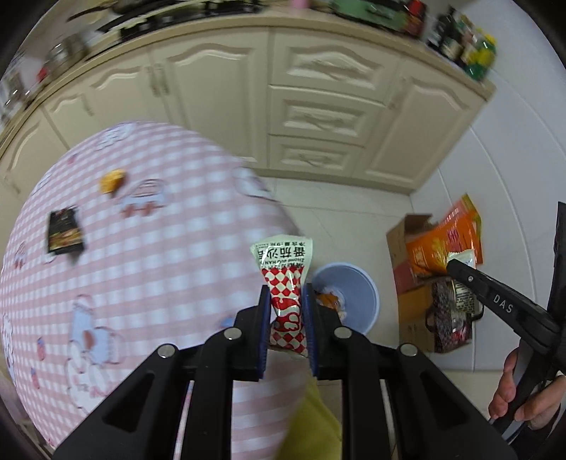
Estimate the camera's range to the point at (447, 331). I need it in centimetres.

54 cm

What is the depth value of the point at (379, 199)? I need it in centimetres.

109 cm

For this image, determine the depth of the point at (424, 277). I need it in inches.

32 in

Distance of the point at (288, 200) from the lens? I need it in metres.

1.04 m

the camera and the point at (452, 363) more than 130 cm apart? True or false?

false

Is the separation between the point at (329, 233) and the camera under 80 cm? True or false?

false

